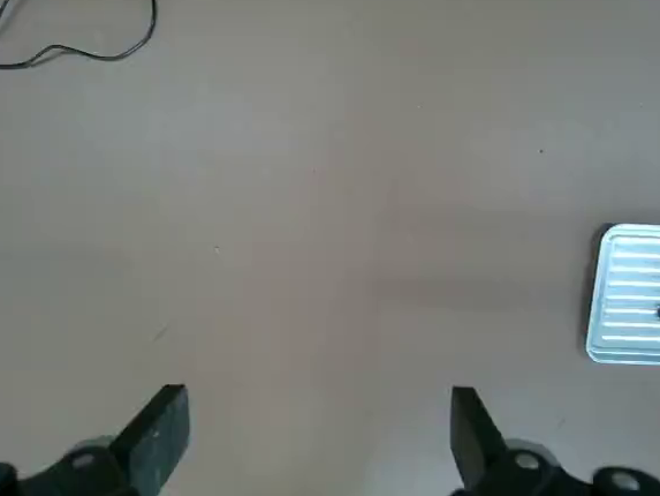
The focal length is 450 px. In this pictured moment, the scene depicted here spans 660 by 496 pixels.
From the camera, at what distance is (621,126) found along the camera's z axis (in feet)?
1.866

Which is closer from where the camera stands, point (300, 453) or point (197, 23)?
point (197, 23)

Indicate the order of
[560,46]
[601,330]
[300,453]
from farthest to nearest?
[300,453] → [601,330] → [560,46]

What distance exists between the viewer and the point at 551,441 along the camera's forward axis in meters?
0.649

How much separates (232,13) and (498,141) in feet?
1.234

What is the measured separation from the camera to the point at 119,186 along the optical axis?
601 millimetres

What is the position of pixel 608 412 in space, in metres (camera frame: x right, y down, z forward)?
(0.411, 0.242, 0.638)

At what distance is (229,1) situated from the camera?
55.8 cm

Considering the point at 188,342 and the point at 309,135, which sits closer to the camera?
the point at 309,135

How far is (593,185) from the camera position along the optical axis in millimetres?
583

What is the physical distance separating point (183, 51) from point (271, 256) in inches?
11.20

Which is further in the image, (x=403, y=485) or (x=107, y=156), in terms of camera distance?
(x=403, y=485)

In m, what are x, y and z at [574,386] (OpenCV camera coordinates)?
(0.355, 0.202, 0.633)

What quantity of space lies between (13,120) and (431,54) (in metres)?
0.546

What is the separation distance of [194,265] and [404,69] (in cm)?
38.1

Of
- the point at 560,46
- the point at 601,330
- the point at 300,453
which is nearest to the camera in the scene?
the point at 560,46

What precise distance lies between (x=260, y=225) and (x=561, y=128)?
1.368 feet

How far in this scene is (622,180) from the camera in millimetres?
581

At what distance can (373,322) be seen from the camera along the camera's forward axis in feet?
2.049

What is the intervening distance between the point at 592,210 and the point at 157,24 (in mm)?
617

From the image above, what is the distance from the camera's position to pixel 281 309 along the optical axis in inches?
24.60

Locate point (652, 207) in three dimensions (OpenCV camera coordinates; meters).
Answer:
(0.438, -0.056, 0.586)

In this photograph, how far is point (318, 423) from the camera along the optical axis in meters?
0.654
